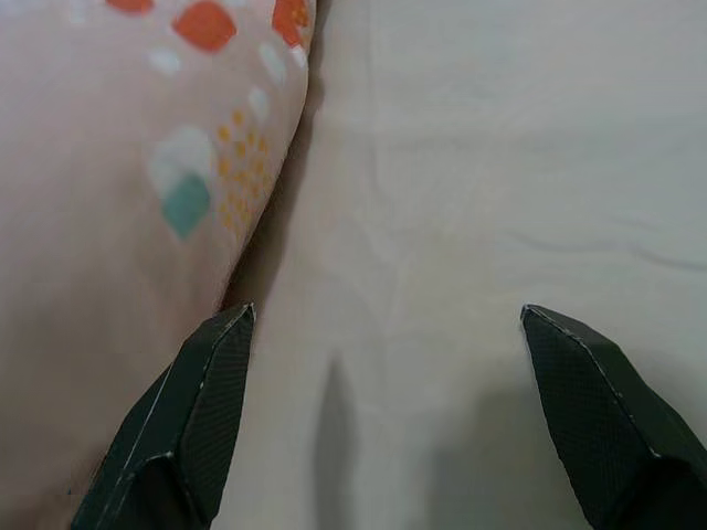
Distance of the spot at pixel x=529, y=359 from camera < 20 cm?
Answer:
yes
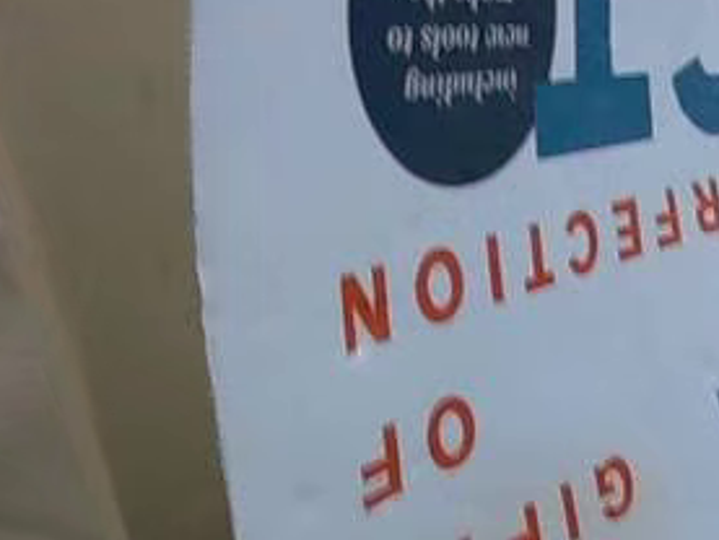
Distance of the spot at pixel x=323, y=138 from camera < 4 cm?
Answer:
no
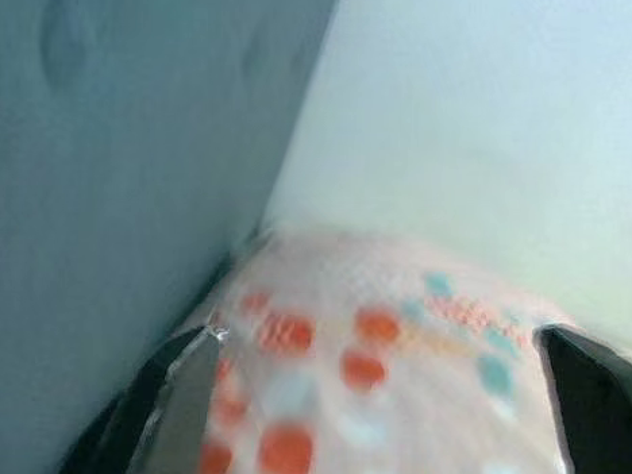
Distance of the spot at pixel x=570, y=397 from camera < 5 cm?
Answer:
no
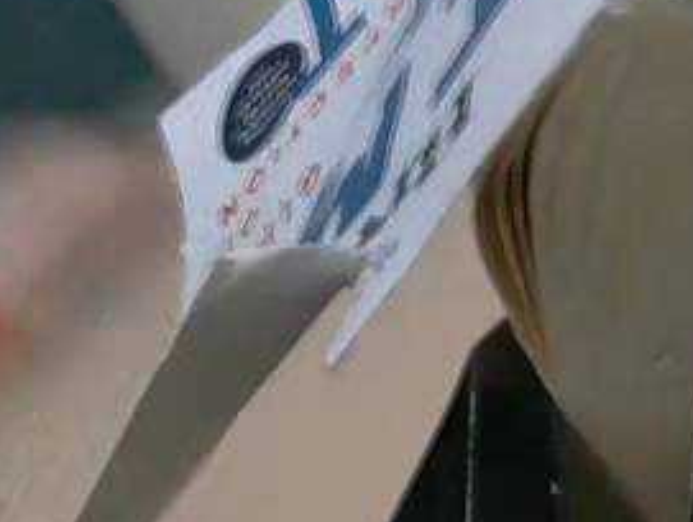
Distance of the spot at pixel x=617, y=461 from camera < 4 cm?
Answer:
no
